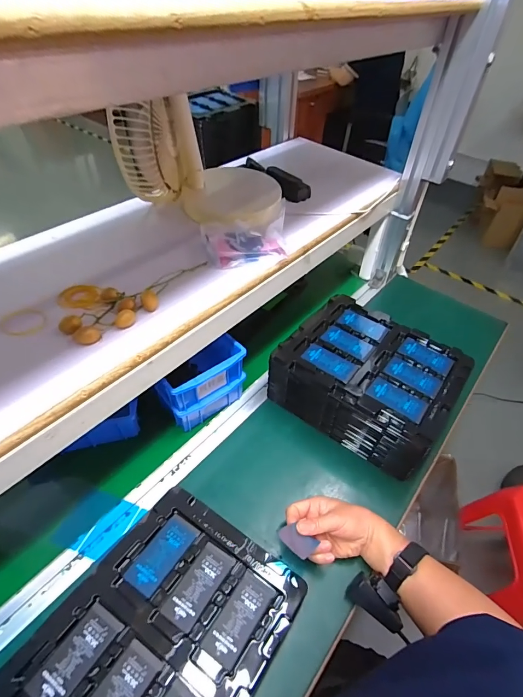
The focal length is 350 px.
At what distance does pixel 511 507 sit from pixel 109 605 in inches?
34.40

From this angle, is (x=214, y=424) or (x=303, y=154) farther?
(x=303, y=154)

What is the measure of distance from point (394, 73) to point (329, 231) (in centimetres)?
221.1

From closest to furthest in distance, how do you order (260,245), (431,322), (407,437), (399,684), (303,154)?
(399,684), (407,437), (260,245), (431,322), (303,154)

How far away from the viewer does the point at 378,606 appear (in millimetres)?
390

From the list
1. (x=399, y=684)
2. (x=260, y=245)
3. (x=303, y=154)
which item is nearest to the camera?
(x=399, y=684)

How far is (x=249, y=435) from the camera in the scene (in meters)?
0.59

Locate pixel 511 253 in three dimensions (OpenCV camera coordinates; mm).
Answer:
(1658, -614, 2299)

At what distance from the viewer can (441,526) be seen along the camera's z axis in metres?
0.92

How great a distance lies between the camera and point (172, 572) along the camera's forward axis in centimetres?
39.4

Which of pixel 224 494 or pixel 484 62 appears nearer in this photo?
pixel 224 494

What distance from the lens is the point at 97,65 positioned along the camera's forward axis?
0.827 ft

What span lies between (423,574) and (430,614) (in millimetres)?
40

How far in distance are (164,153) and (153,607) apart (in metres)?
0.61

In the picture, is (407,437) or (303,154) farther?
(303,154)

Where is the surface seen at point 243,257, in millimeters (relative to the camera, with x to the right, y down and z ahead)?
(-23, -124, 514)

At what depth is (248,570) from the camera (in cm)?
39.9

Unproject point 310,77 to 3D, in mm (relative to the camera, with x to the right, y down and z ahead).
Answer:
(319, -1672, 2389)

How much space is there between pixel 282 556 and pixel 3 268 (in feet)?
1.74

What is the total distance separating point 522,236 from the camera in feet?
7.29

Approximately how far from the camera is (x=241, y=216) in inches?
24.31

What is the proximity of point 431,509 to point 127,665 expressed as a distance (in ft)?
3.13

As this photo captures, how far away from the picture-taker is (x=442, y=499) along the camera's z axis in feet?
3.13
